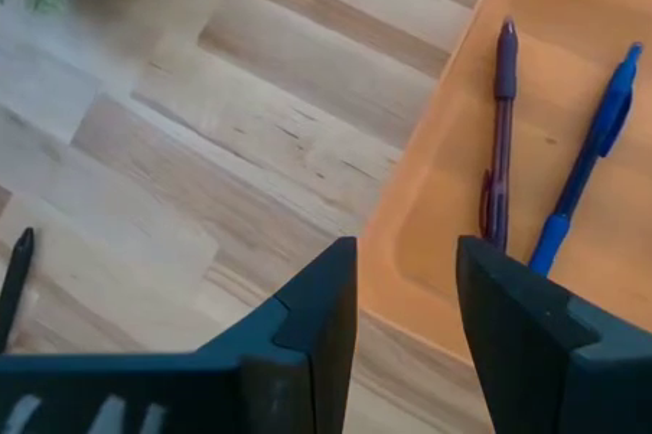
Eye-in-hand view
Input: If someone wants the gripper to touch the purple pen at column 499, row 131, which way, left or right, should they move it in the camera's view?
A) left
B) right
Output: B
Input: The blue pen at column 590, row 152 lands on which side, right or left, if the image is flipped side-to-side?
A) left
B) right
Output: A
